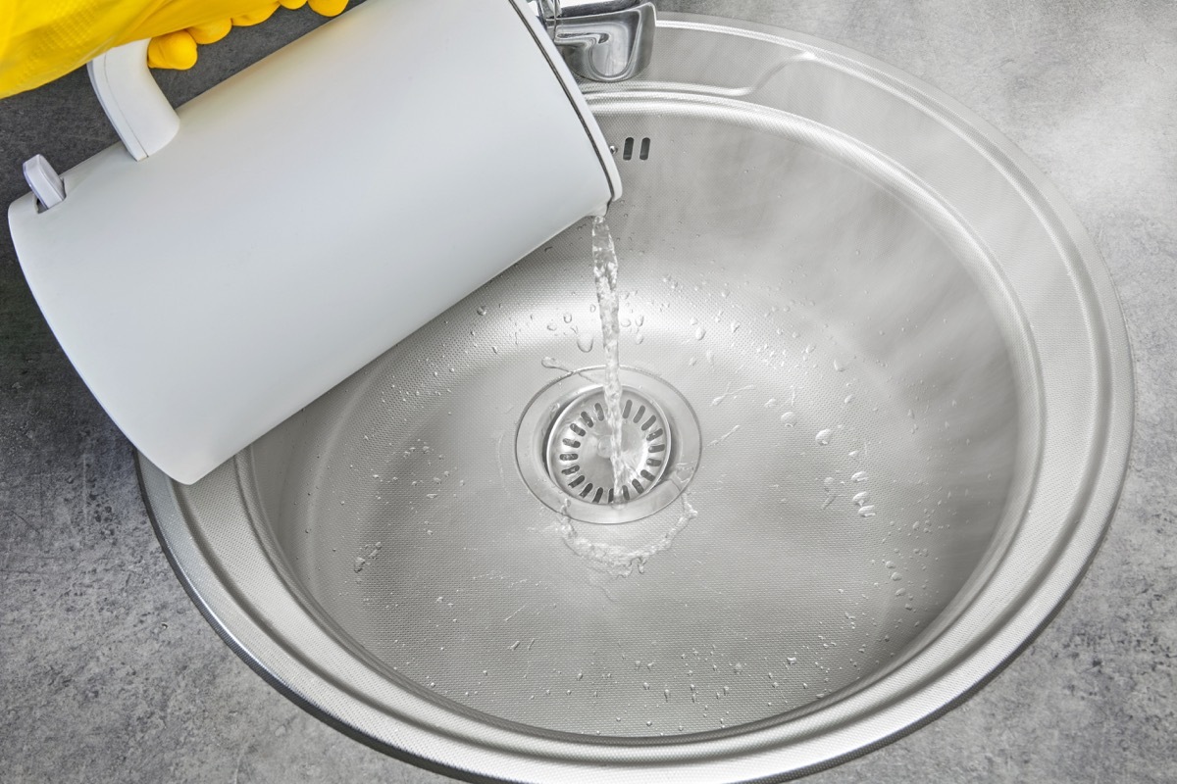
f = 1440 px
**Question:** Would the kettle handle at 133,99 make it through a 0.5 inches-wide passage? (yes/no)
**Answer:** no

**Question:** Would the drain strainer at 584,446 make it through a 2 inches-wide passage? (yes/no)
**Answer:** no

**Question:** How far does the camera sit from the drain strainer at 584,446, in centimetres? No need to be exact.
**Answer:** 88 centimetres

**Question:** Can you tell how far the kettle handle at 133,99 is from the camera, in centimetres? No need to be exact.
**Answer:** 64 centimetres

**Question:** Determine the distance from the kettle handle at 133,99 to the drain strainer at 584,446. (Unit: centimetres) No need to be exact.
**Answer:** 35 centimetres

